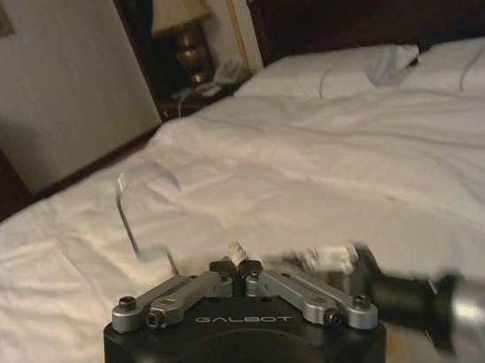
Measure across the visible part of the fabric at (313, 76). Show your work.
Physical size ≈ 82.0 cm
Edge pixels: (242, 85), (407, 65)
Size in the image = √((407 − 242)² + (85 − 65)²) = 166 px
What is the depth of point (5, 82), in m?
2.971
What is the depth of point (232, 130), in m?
1.373
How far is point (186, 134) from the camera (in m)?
1.599
